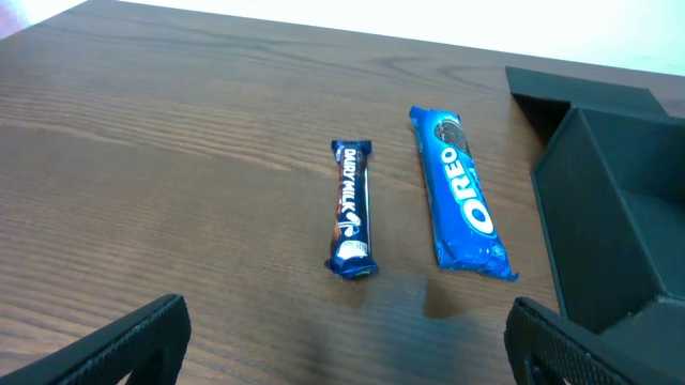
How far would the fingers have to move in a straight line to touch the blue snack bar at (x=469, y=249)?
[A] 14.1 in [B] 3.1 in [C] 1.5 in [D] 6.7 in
D
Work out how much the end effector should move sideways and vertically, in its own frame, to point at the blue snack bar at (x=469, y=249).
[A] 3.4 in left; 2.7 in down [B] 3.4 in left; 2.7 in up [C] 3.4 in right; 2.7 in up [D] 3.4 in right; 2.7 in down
D
